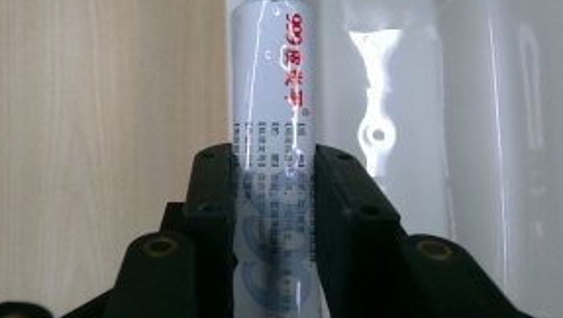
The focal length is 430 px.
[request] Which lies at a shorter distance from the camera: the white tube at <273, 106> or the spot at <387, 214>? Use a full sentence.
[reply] Between the white tube at <273, 106> and the spot at <387, 214>, the one that comes first in depth is the spot at <387, 214>.
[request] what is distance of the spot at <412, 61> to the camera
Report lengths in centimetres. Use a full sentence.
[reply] Relative to the camera, the spot at <412, 61> sits at a depth of 28.1 cm.
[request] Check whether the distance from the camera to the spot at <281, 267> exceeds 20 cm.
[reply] No
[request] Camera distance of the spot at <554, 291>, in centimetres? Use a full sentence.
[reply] From where the picture was taken, the spot at <554, 291> is about 28.5 cm away.
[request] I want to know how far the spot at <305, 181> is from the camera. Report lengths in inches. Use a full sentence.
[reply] The camera sees the spot at <305, 181> at a depth of 3.9 in.
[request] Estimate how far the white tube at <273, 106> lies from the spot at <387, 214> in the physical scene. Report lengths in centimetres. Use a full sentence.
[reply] The segment joining the spot at <387, 214> and the white tube at <273, 106> has a length of 3.5 cm.
